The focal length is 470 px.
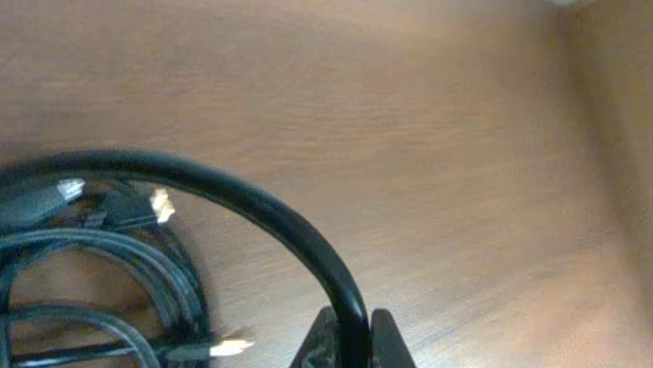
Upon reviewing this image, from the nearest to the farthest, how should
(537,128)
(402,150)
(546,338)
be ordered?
1. (402,150)
2. (546,338)
3. (537,128)

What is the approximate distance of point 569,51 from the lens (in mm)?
622

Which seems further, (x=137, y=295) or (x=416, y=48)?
(x=416, y=48)

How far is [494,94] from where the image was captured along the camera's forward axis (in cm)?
45.8

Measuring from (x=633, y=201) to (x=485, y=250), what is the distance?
1.384 feet

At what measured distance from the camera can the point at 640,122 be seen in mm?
701

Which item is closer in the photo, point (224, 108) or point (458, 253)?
point (224, 108)

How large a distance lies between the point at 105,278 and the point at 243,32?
15.6cm

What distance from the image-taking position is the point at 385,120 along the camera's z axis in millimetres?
343

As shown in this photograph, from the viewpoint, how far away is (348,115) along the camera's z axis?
320 mm

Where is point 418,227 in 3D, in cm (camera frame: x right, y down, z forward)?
(6.8, 3.2, 34.0)

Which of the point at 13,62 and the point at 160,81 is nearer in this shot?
the point at 13,62

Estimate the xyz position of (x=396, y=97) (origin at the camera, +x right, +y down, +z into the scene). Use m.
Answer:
(0.055, -0.067, 0.358)

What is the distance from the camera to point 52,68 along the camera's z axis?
0.694ft

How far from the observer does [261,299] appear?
9.86 inches

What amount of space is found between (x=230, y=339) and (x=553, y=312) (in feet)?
1.113

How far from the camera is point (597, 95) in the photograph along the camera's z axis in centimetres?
65.6

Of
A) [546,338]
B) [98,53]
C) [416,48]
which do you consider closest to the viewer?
[98,53]

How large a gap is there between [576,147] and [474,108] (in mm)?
225

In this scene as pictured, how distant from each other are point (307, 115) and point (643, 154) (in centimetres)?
66.0

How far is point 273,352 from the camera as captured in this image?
248mm

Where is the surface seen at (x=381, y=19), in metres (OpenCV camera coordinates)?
(0.044, -0.131, 0.365)

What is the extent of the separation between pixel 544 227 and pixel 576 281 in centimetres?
7.6
